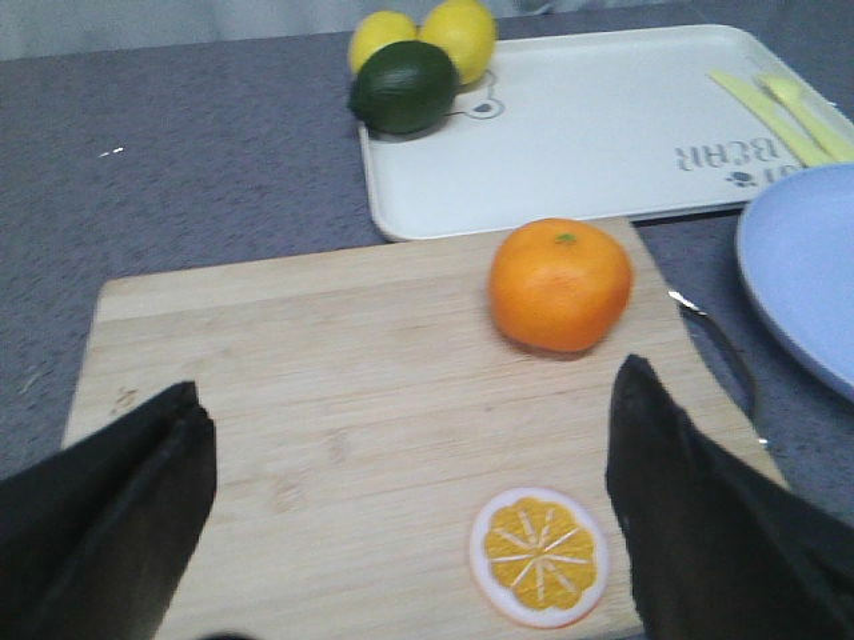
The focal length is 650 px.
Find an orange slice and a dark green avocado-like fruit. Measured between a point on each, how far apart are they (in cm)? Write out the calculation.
Orange slice: at (538, 550), depth: about 27.6 cm
Dark green avocado-like fruit: at (407, 83), depth: about 48.7 cm
Offset in the image plane: about 27.0 cm
Depth offset = 48.7 - 27.6 = 21.1 cm
Straight-line distance = sqrt(offset in the image plane^2 + depth offset^2) = sqrt(27.0^2 + 21.1^2) = 34.3 cm
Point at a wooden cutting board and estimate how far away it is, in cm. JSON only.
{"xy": [371, 406], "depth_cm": 33.0}
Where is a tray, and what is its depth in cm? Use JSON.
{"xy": [591, 126], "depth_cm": 53.9}
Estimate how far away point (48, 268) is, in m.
0.426
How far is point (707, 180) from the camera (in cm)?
48.4
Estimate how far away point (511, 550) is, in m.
0.276
